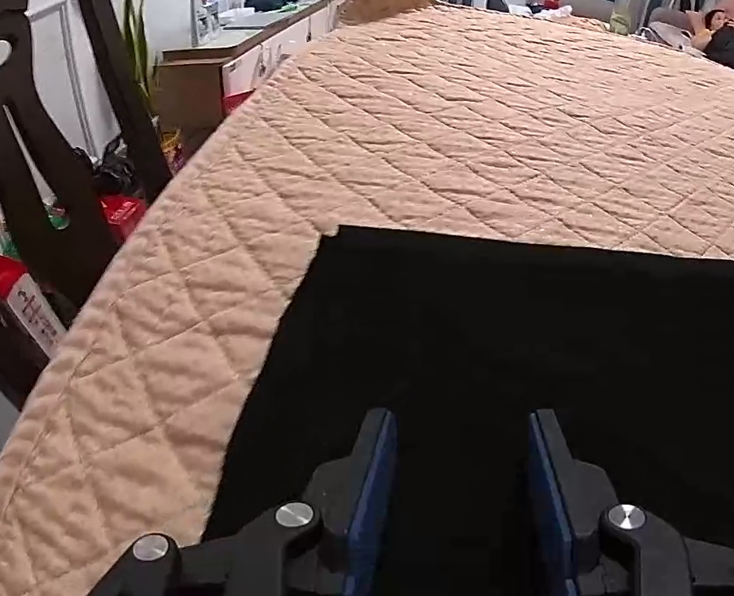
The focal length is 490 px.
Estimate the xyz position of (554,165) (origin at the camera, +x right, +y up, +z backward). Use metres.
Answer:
(0.099, 0.072, -0.241)

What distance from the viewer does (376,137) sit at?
0.257 meters

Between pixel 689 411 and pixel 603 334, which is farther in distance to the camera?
pixel 603 334

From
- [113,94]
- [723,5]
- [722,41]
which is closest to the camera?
[113,94]

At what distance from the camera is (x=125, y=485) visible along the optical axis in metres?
0.117

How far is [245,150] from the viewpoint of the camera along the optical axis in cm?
24.5

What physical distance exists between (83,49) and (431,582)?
1.631 meters

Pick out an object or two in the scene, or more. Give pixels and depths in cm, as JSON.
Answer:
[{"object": "peach quilted cover", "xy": [543, 129], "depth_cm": 27.3}]

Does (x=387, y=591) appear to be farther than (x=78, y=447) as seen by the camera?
No

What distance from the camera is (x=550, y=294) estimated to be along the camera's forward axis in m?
0.166

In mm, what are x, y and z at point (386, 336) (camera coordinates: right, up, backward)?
(6, -12, -154)

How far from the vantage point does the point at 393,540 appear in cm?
10.8

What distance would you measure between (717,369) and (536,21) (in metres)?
0.562

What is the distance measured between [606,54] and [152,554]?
0.568 meters

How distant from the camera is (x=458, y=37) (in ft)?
1.416

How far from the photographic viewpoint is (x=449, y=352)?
0.149 m

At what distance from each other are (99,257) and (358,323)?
1.580ft

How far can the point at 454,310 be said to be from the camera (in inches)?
6.36
